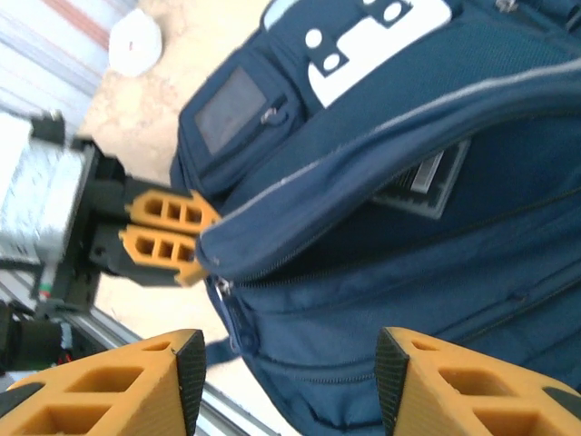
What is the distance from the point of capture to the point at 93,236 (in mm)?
197

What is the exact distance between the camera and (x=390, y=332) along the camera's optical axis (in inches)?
3.39

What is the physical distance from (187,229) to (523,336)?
0.602 ft

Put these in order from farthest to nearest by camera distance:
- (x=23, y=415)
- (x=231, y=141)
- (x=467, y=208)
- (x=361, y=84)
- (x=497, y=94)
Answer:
(x=231, y=141) → (x=361, y=84) → (x=467, y=208) → (x=497, y=94) → (x=23, y=415)

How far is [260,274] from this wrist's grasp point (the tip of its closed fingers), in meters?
0.08

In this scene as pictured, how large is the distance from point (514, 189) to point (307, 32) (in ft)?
0.78

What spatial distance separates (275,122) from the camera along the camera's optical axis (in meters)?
0.30

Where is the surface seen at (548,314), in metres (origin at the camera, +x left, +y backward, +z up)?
(-0.122, -0.167, -0.047)

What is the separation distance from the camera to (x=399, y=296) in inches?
6.94

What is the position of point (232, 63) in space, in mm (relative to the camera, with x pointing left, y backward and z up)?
(59, -381, 163)

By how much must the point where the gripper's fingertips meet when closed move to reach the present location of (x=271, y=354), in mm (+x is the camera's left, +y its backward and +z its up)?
(9, -90, -37)

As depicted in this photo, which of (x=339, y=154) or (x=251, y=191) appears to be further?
(x=251, y=191)

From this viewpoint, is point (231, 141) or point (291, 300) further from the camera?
point (231, 141)

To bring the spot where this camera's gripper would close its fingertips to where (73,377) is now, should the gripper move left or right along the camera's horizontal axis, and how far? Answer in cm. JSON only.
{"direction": "left", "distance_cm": 4.1}

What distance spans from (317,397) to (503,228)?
127 mm

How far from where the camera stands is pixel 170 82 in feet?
1.86

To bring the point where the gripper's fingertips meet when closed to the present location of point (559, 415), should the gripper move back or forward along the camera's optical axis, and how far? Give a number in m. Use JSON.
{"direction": "back", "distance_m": 0.039}

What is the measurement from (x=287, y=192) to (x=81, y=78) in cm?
73.1

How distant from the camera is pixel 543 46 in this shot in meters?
0.20

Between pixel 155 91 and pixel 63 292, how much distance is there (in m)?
0.48

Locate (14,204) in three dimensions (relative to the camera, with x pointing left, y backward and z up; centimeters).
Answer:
(10.6, -13.7, 0.4)

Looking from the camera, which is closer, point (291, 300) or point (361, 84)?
point (291, 300)

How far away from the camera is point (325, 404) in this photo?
0.606 ft

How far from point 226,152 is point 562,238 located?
261 millimetres

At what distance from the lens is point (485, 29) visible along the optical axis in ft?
0.71

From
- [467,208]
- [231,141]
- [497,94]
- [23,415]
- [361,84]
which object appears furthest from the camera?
[231,141]

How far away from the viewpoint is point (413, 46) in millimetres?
241
